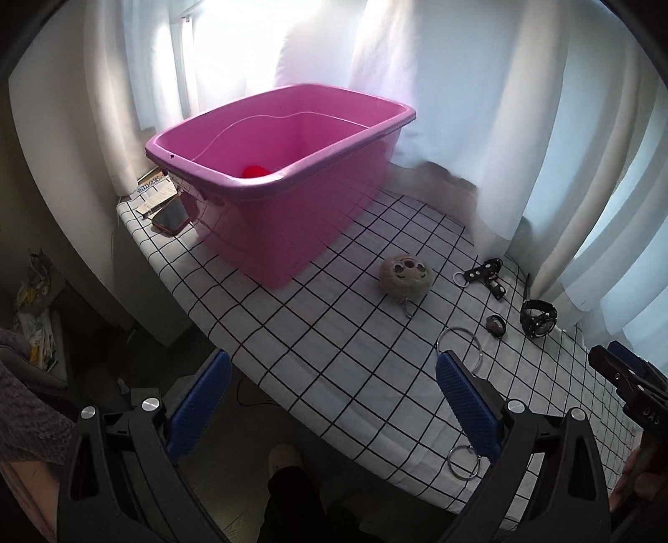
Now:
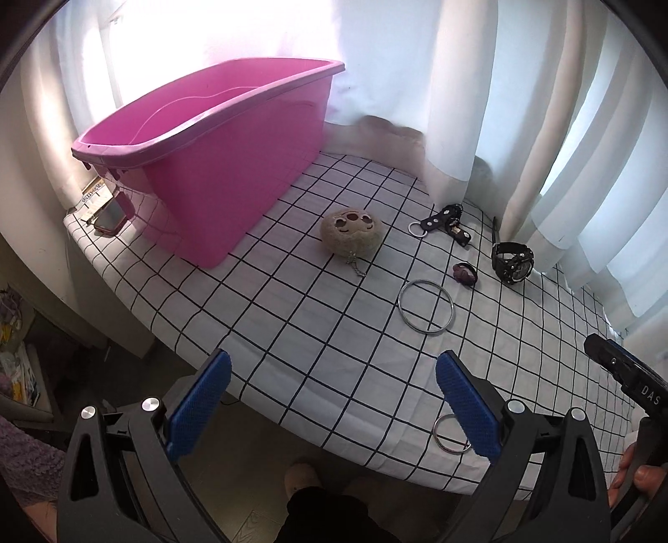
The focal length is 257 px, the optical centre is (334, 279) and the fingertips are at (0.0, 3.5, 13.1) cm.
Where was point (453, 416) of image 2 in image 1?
[466, 447]
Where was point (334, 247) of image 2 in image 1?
[389, 289]
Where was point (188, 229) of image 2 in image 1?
[266, 256]
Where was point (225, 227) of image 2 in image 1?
[293, 254]
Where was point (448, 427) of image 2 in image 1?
[460, 456]
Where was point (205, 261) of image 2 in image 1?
[271, 283]
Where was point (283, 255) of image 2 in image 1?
[342, 289]
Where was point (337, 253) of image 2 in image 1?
[391, 294]
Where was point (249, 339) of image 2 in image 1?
[306, 360]
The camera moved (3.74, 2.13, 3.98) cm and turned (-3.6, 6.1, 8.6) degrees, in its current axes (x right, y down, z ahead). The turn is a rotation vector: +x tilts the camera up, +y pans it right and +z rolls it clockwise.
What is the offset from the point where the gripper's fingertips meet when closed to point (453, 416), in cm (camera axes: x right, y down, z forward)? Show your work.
In image 1: (466, 447)
Lens distortion: too large to triangulate
Estimated depth ≈ 22.2 cm
Right of the camera ≈ 12.6 cm
Down from the camera ≈ 14.5 cm
Offset = (right, down, depth) - fingertips = (12.6, 14.5, 22.2) - (0.0, 3.5, 13.1) = (12.6, 11.0, 9.1) cm
Would the fingertips close on that exact spot? no
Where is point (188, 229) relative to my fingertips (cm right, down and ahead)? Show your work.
In image 1: (266, 256)
Lens distortion: too large to triangulate
Estimated depth ≈ 22.1 cm
Right of the camera ≈ -14.4 cm
Down from the camera ≈ -5.0 cm
Offset = (right, down, depth) - fingertips = (-14.4, -5.0, 22.1) - (0.0, 3.5, 13.1) = (-14.4, -8.5, 9.0) cm
Would the fingertips close on that exact spot? no
